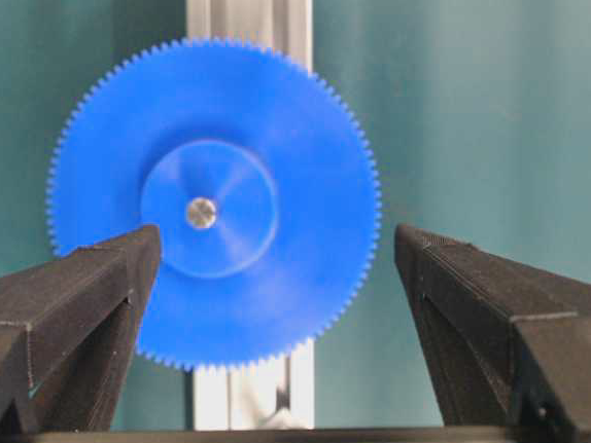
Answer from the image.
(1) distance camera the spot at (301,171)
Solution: Roughly 11.4in.
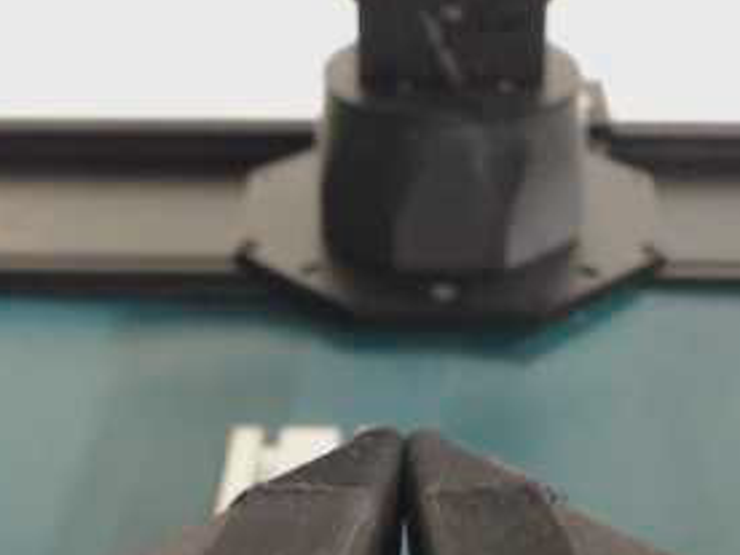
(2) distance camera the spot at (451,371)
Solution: Roughly 29.5in.
